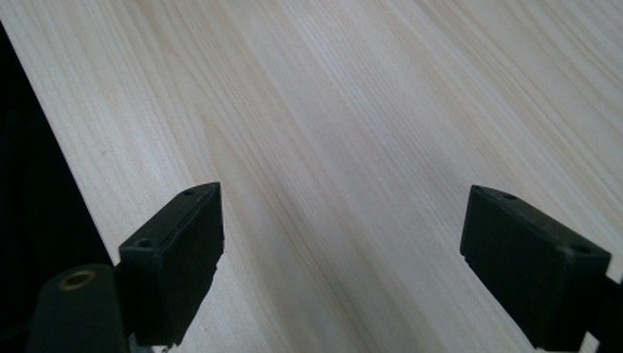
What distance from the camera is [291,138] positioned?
0.161 m

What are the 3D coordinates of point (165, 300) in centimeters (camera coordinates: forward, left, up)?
(6.4, 2.9, -2.5)

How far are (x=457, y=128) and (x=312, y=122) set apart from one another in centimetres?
7.6

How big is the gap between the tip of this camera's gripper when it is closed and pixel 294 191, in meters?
0.046

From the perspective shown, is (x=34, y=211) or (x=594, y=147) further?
(x=34, y=211)

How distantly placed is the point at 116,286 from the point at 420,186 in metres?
0.134

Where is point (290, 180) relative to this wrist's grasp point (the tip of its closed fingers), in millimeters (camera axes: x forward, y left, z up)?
(44, 19, 5)

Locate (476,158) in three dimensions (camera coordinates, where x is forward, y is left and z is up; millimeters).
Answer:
(162, -84, 9)

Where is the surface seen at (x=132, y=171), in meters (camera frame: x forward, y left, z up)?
(0.155, 0.087, 0.002)

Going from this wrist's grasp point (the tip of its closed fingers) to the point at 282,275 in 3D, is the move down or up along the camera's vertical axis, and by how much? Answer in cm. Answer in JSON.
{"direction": "down", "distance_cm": 3.9}

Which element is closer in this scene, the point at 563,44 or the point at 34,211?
the point at 563,44

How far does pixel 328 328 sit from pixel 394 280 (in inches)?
1.46

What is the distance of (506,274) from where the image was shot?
7.9 centimetres

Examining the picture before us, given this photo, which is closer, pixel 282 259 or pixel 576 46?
pixel 282 259

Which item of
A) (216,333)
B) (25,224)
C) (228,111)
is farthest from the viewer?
(25,224)

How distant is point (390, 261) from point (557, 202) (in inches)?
3.58

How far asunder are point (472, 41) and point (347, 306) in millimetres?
157

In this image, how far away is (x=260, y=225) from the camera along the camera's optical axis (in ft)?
0.494

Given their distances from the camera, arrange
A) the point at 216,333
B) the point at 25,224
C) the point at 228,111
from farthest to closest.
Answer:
1. the point at 25,224
2. the point at 228,111
3. the point at 216,333

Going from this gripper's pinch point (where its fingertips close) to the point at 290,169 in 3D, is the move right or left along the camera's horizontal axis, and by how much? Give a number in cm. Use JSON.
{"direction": "left", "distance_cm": 1.9}

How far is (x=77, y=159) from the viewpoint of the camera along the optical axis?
15.6 cm

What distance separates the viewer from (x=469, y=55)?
0.577 feet

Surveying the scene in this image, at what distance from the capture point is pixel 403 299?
145 millimetres

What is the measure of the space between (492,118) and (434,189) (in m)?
0.052

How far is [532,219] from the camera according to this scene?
73mm

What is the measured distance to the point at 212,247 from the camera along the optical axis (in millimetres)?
87

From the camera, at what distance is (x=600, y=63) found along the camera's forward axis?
0.577ft
